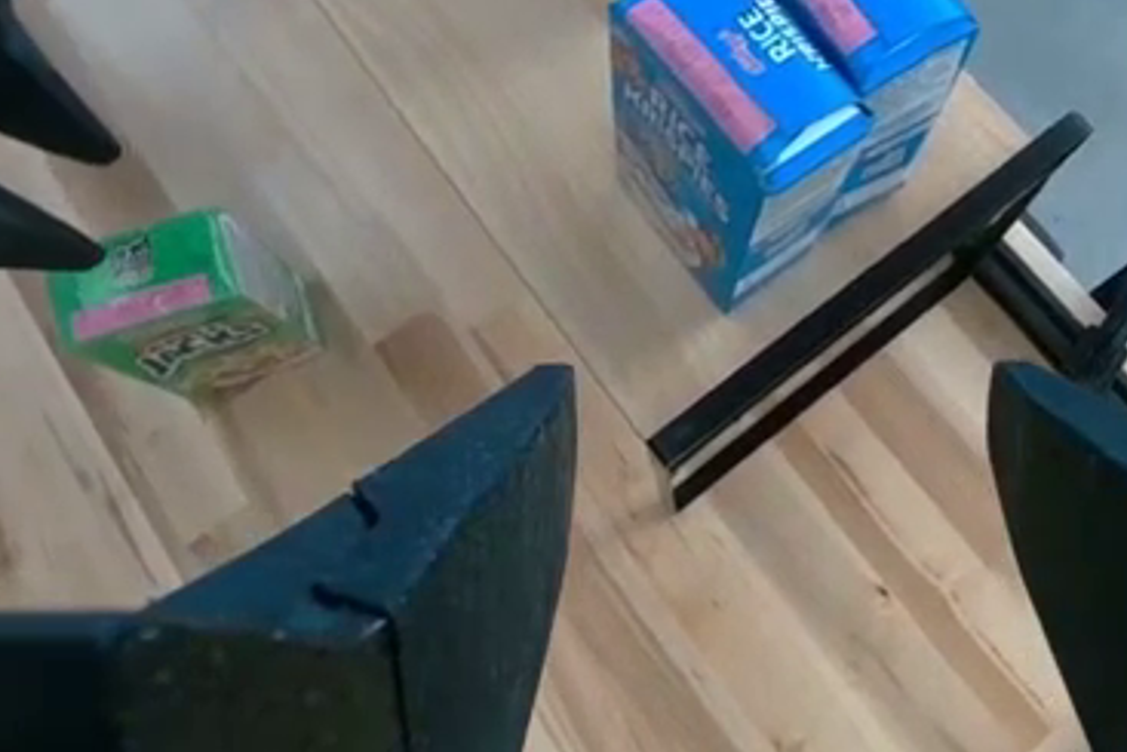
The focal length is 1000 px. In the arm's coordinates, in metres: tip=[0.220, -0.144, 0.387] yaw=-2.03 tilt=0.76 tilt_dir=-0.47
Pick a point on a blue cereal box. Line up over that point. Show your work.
Blue cereal box: pixel (738, 118)
Spot straight below the gripper: (711, 597)
Error right in the picture ≈ 0.000 m
Error up in the picture ≈ 0.105 m
Picture right, in the arm's axes = (cos(yaw), sin(yaw)) = (cos(-2.03), sin(-2.03)) = (-0.443, -0.896)
Picture up, in the arm's axes = (-sin(yaw), cos(yaw)) = (0.896, -0.443)
Move = error right × picture right + error up × picture up = 0.000 × (-0.443, -0.896) + 0.105 × (0.896, -0.443) = (0.094, -0.047) m
Goal = tip + move = (0.220, -0.144) + (0.094, -0.047) = (0.314, -0.191) m
Distance to move = √(0.094² + (-0.047)²) = 0.105 m
Lined up to begin with (within 0.02 m)? 0.105 ≥ 0.02, so no
